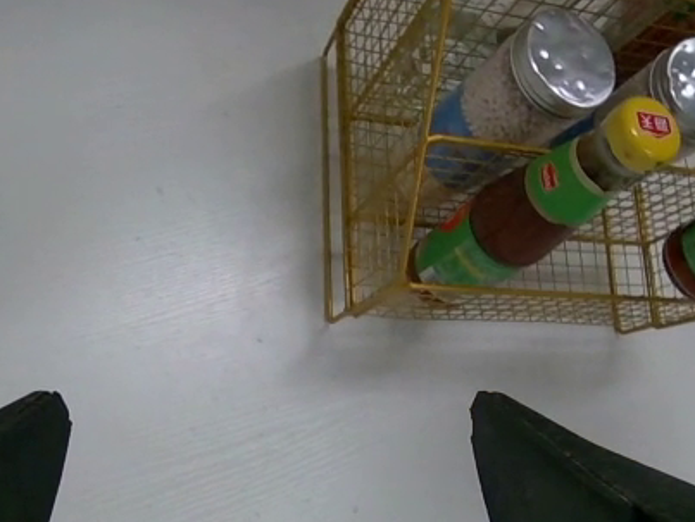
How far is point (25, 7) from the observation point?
46.6 cm

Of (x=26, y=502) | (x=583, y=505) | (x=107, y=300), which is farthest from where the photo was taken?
(x=107, y=300)

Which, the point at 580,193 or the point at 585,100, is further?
the point at 585,100

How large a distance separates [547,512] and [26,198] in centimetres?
40.9

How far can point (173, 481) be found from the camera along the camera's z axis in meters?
0.408

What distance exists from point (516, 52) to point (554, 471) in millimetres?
300

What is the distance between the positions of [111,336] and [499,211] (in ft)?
0.816

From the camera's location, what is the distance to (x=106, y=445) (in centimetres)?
40.0

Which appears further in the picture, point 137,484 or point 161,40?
point 161,40

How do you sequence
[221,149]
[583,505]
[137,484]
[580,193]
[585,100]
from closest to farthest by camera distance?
1. [583,505]
2. [580,193]
3. [585,100]
4. [137,484]
5. [221,149]

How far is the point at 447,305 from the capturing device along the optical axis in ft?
1.684

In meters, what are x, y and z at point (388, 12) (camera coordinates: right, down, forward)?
(0.030, -0.188, 0.538)

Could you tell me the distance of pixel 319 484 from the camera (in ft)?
1.448

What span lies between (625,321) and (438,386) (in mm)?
184

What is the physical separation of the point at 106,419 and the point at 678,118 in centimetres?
37.4

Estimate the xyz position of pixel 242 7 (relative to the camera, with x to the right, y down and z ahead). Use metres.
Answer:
(-0.081, -0.192, 0.529)

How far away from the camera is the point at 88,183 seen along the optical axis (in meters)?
0.445

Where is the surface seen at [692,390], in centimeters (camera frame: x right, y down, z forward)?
(28.9, 11.0, 57.9)

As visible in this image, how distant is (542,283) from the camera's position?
554mm

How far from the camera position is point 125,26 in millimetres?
489

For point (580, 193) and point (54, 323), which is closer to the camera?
point (580, 193)

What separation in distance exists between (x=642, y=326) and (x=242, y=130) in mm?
350

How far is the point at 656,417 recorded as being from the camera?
0.558m
